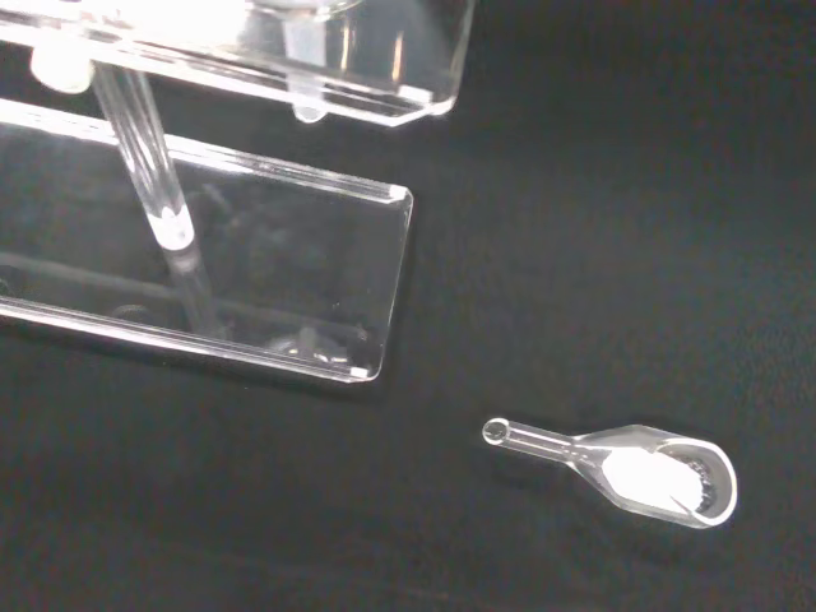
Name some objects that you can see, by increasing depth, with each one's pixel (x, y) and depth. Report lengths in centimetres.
- glass weighing funnel: [671, 477], 33.2 cm
- white powder: [654, 480], 33.2 cm
- glass weighing funnel: [119, 227], 34.7 cm

